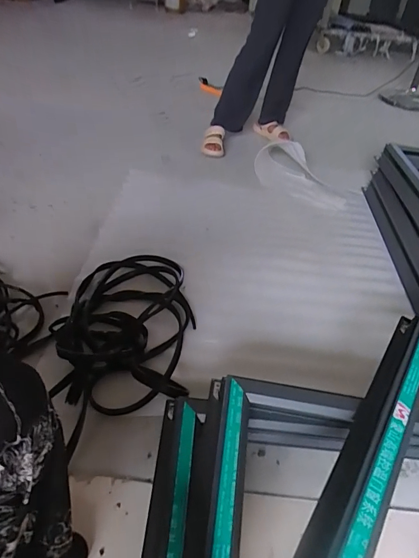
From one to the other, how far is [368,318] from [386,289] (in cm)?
17.1

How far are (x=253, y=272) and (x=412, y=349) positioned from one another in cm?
56.2

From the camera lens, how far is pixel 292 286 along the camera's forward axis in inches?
44.19

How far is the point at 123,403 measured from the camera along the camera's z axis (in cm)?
79.5

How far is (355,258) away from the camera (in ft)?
4.12

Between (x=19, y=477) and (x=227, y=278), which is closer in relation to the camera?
(x=19, y=477)

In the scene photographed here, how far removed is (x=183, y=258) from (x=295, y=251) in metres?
0.36

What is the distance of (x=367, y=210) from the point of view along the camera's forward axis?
153.0 centimetres

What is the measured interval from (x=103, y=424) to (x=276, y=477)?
353 mm

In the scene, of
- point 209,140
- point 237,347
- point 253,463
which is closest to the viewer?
point 253,463

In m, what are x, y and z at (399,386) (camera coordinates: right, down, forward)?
(0.295, 0.166, 0.596)

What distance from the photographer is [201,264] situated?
1171 millimetres

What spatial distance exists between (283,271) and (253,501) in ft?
2.16

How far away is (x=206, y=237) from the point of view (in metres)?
1.27

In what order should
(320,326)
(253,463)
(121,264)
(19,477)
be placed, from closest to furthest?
(19,477), (253,463), (320,326), (121,264)

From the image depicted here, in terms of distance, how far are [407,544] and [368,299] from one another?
628 millimetres

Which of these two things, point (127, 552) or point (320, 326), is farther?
point (320, 326)

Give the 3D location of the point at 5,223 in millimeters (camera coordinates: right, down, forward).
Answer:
(-680, -183, 1281)

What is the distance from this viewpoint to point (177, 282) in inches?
41.48

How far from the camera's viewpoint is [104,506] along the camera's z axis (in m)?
0.66

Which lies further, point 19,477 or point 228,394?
point 228,394

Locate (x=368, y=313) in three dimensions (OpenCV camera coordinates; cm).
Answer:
(44.7, 9.7, 108.4)

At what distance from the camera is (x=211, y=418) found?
66.1cm
